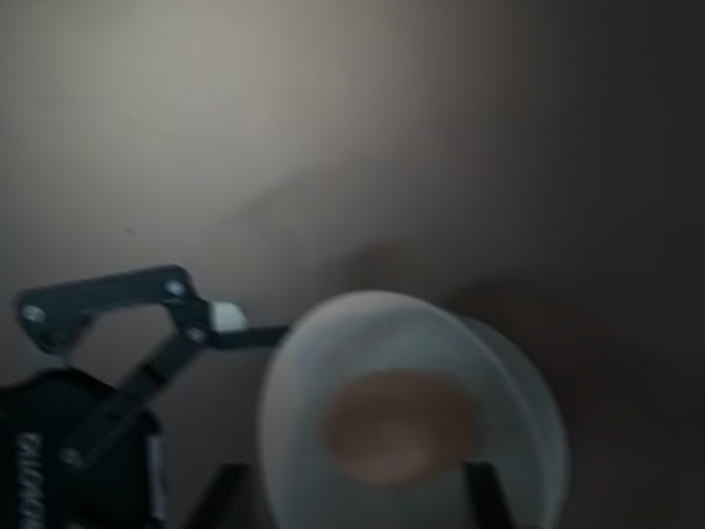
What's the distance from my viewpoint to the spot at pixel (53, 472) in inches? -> 8.3 inches
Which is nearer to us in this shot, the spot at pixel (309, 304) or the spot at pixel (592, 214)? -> the spot at pixel (592, 214)
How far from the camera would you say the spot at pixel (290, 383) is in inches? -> 9.0 inches
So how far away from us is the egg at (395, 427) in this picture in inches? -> 8.5 inches
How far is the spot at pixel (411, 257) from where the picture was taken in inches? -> 10.1 inches
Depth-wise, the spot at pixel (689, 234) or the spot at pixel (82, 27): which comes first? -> the spot at pixel (689, 234)
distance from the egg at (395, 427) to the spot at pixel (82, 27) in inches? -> 13.8 inches
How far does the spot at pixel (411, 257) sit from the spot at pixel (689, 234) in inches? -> 4.1 inches
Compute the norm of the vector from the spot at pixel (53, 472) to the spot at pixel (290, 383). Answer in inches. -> 3.1 inches
